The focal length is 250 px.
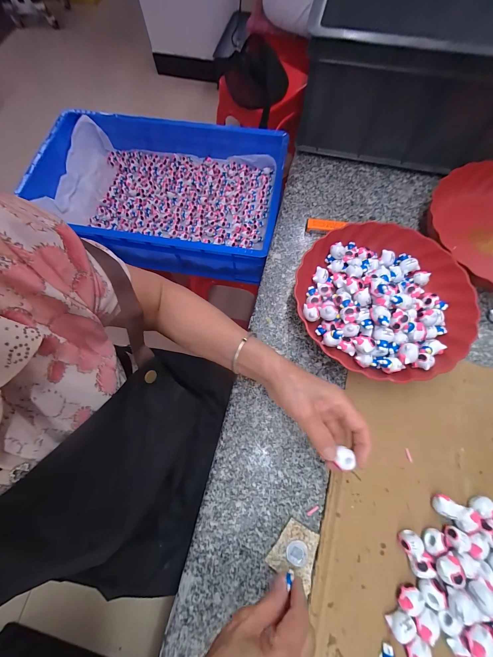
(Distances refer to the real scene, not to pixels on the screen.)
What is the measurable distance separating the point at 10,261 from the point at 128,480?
225 millimetres

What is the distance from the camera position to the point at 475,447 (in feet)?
1.076

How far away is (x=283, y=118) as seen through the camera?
0.964 metres

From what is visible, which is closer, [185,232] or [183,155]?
[185,232]

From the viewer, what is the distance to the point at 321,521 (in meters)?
0.305

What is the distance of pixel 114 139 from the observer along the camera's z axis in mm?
803

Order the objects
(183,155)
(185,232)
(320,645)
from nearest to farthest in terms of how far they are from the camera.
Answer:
1. (320,645)
2. (185,232)
3. (183,155)

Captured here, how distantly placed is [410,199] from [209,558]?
0.649 metres

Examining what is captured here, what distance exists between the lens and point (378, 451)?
1.070 ft

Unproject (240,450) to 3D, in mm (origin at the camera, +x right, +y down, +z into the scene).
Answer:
(-8, 167, 336)

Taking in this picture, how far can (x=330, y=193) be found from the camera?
0.469 meters

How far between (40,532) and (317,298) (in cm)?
38.6

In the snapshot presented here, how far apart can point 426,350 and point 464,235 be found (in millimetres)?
256

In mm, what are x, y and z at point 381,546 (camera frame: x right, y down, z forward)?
(162, 261, 295)

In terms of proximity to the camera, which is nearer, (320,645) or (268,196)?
(320,645)

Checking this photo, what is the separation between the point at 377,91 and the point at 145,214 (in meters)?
0.604

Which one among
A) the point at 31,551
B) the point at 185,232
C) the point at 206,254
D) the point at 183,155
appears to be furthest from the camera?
the point at 183,155

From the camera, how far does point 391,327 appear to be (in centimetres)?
33.9

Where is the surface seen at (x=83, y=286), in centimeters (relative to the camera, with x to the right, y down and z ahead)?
(-14.5, -3.7, 21.8)

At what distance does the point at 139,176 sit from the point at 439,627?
1.082m

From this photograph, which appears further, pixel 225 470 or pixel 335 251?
pixel 335 251

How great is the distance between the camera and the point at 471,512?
0.288m

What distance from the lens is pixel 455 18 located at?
1.524 ft
